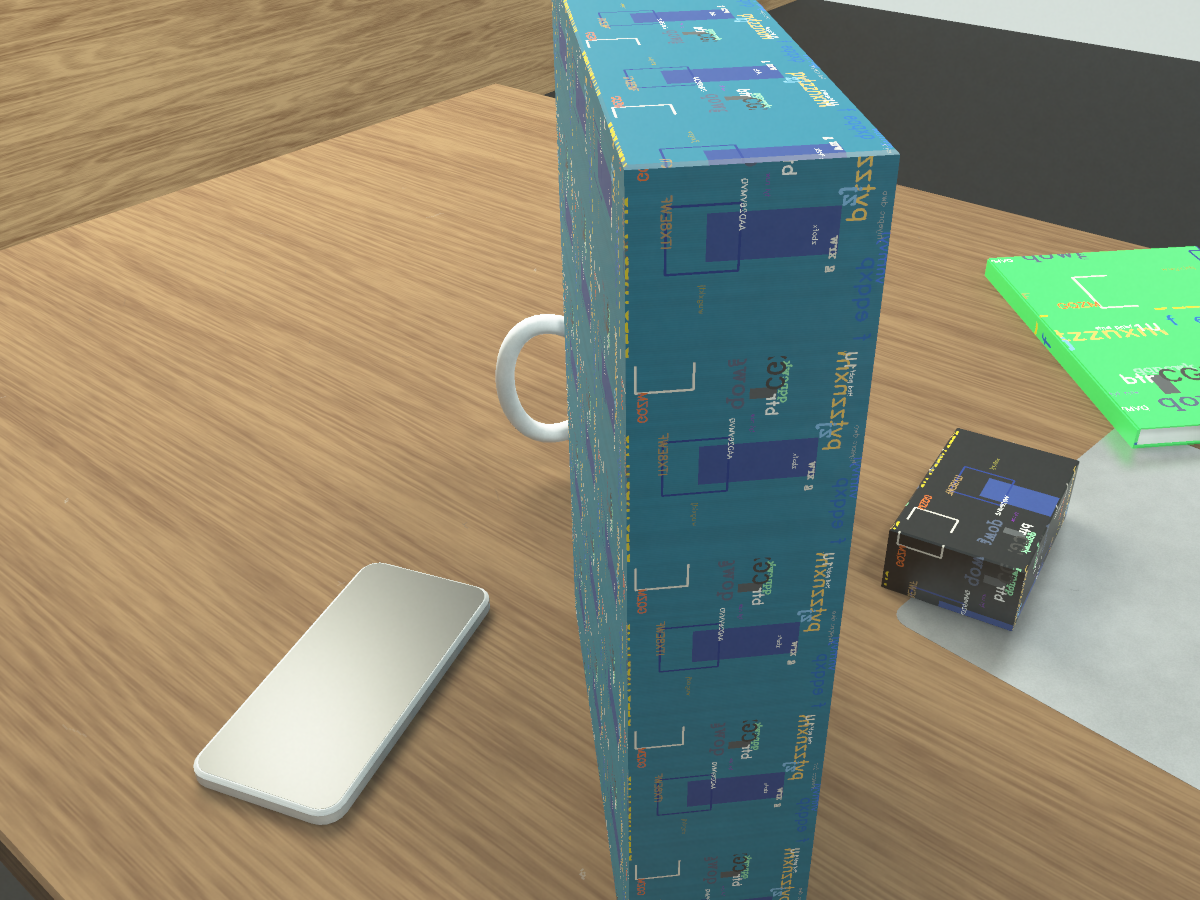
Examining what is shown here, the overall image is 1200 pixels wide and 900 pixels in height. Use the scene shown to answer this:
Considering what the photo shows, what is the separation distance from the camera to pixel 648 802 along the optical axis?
0.343 m

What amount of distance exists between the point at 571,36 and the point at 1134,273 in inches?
23.81

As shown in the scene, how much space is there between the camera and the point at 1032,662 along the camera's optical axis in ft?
1.706

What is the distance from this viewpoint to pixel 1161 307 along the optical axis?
76.9 cm

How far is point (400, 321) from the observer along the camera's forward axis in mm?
801

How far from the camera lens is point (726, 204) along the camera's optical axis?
243 millimetres

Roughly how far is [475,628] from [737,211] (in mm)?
335

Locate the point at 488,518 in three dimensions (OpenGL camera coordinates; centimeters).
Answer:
(-5.8, -3.6, -61.5)

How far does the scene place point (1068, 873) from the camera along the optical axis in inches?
16.94

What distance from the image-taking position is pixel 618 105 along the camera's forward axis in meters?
0.269

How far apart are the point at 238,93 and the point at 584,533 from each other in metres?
3.226

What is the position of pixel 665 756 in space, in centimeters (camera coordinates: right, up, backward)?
(1.8, -8.6, -33.3)

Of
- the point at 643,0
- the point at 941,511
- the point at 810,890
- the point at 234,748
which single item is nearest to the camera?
the point at 643,0

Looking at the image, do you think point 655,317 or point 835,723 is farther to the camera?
point 835,723

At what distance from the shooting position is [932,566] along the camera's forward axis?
21.31 inches

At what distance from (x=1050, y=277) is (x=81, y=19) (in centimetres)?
280.0

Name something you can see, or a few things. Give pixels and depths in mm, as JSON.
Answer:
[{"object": "box", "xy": [980, 527], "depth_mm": 543}]

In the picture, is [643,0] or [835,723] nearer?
[643,0]
